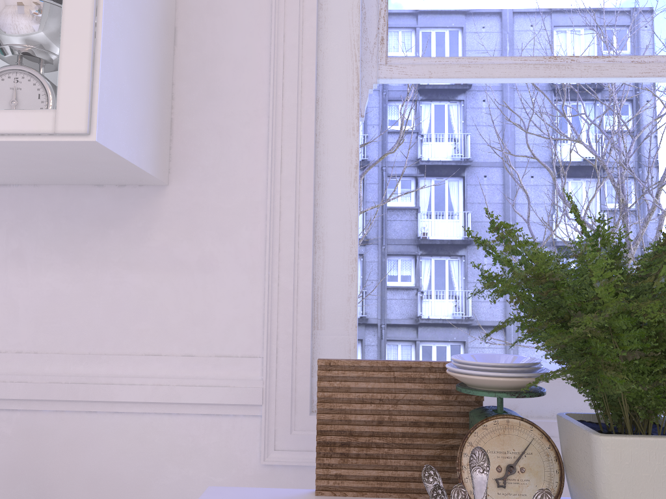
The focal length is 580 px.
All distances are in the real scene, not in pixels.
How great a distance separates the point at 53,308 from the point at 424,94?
398 centimetres

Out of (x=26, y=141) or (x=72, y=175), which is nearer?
(x=26, y=141)

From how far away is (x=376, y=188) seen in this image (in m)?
4.76

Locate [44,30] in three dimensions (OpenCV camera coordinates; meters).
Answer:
(-0.51, -0.39, 1.03)

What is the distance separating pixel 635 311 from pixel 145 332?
1.06m

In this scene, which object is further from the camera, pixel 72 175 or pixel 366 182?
pixel 366 182

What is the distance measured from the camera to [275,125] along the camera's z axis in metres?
1.39

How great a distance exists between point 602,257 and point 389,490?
58 cm

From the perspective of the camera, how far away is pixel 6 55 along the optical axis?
40.5 inches

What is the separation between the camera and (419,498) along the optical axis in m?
1.00

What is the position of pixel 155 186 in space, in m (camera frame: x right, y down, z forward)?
(-0.43, -0.15, 1.40)

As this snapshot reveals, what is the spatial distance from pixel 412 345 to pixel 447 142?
66.5 inches

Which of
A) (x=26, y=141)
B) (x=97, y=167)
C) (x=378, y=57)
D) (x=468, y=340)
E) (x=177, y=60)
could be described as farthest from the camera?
(x=468, y=340)

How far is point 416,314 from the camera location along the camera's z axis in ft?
15.2

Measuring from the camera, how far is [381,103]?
482 cm

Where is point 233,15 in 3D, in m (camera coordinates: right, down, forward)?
(-0.25, -0.58, 1.43)

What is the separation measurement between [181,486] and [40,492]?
1.09 ft

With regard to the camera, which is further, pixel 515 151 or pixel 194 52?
pixel 515 151

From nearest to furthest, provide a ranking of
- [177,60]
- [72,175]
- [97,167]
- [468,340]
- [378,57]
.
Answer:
[97,167], [72,175], [177,60], [378,57], [468,340]

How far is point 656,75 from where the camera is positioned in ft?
4.92

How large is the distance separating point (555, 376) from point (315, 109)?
892 mm

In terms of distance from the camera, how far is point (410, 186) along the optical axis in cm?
474

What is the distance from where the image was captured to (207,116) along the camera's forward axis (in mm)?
1411
